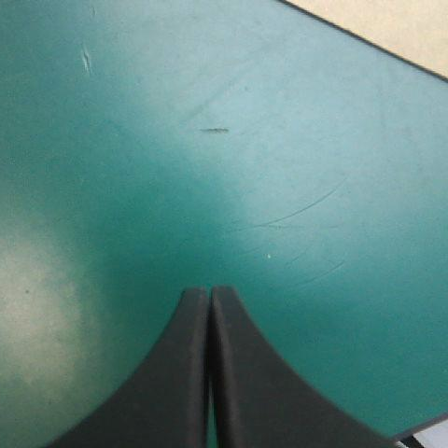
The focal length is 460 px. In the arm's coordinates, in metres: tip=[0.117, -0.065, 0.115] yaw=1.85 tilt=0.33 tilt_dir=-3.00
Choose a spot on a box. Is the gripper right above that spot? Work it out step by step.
Box: at (442, 38)
Where the gripper would land: (205, 291)
Offset right in the image ≈ 0.080 m
Offset up in the image ≈ 0.082 m
Image right, in the arm's axes = (cos(yaw), sin(yaw)) = (cos(1.85), sin(1.85)) = (-0.276, 0.961)
Image up, in the arm's axes = (-sin(yaw), cos(yaw)) = (-0.961, -0.276)
Move = offset right × image right + offset up × image up = 0.080 × (-0.276, 0.961) + 0.082 × (-0.961, -0.276) = (-0.101, 0.054) m
New position = tip + move = (0.117, -0.065) + (-0.101, 0.054) = (0.016, -0.011) m
Length of the move = √((-0.101)² + 0.054²) = 0.115 m
Lined up (within 0.02 m)? 0.115 ≥ 0.02, so no
